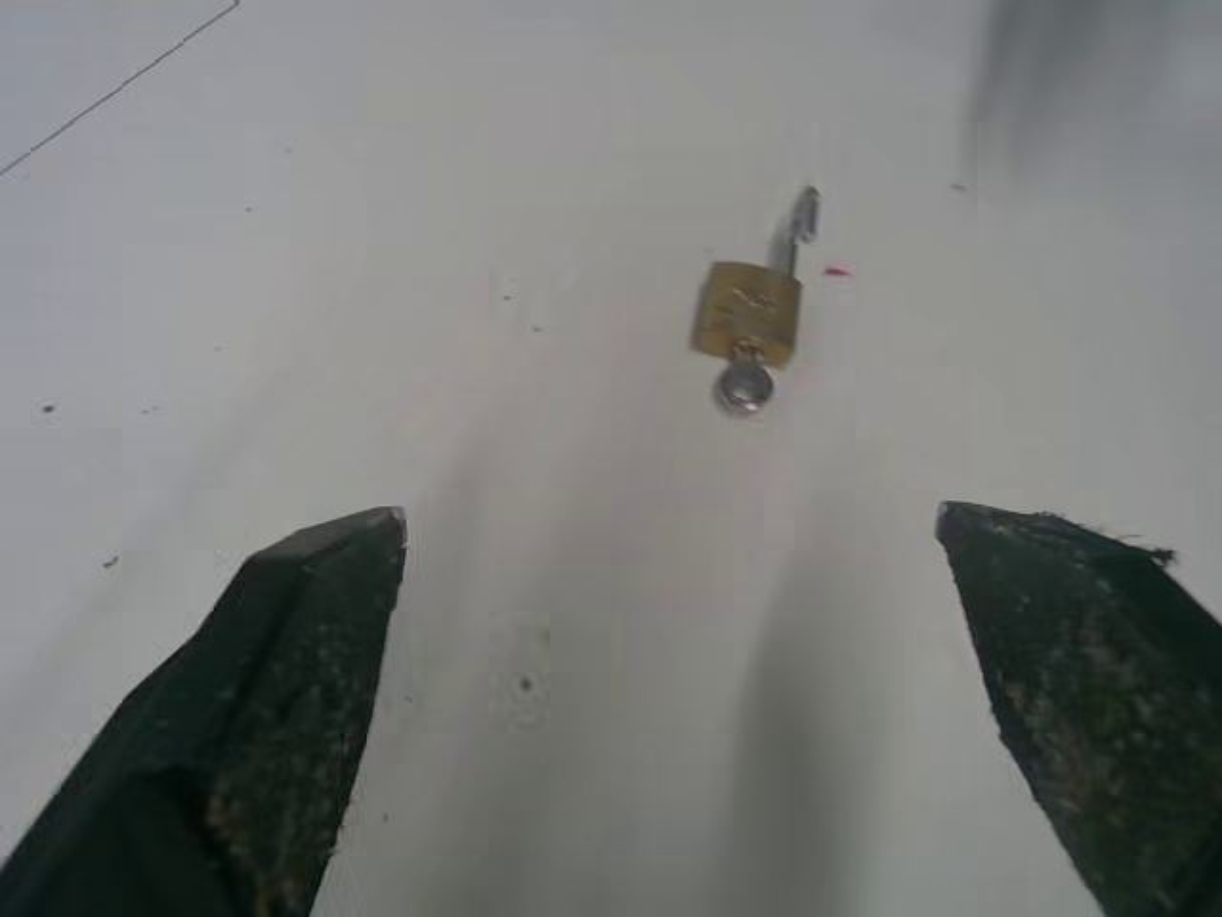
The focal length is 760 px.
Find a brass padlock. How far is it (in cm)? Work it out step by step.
Pixel: (749, 304)
Opposite edges: (706, 288), (798, 305)
Size in the image = √((798 - 706)² + (305 - 288)²) = 94 px
True size ≈ 2.4 cm
Distance = focal length × true size / size in the image = 760 × 2.4 / 94 = 19.4 cm
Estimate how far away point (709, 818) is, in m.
0.133
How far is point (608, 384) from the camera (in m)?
0.181
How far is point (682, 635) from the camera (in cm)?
15.1
